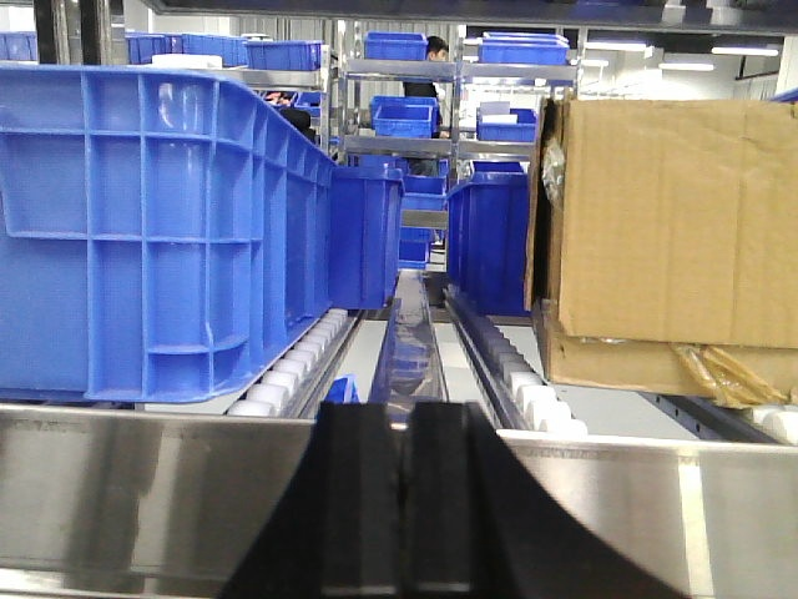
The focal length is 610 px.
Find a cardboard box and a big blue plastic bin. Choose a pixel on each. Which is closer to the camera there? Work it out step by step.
Cardboard box: pixel (671, 243), depth ~ 40.2 cm
Big blue plastic bin: pixel (489, 206), depth ~ 73.4 cm
Depths: 40.2 < 73.4
Answer: cardboard box
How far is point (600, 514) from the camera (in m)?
0.24
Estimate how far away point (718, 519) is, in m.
0.24
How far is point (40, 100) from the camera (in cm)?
29.3
